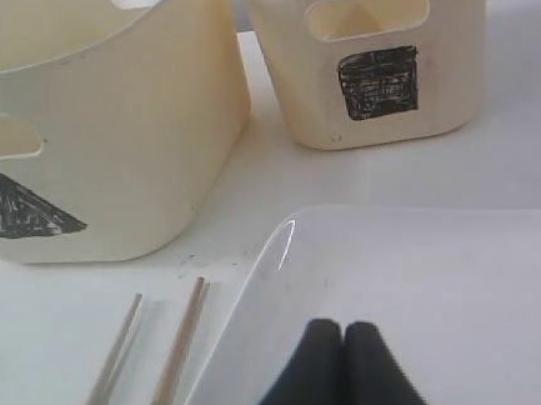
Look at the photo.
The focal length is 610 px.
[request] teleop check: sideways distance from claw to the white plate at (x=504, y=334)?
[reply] That's 3.3 inches right.
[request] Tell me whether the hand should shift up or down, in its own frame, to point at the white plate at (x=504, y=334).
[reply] Shift down.
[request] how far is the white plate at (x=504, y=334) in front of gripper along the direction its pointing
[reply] 6.4 inches from the fingertips.
